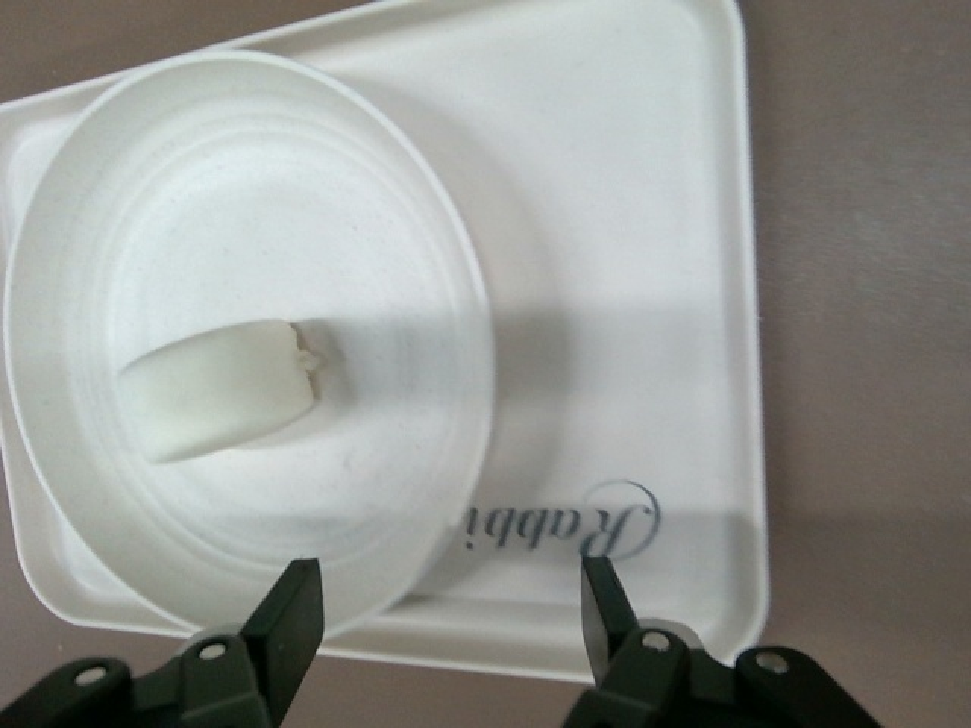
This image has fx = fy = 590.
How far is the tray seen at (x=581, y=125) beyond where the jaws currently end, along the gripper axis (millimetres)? 28 mm
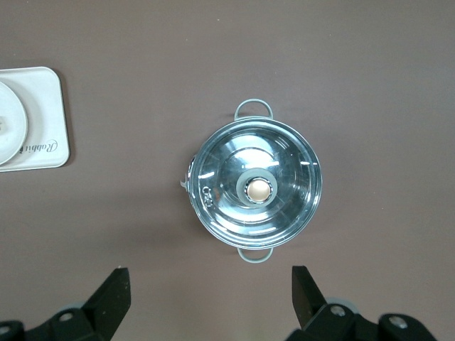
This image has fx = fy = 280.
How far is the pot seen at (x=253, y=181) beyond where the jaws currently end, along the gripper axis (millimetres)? 287 mm
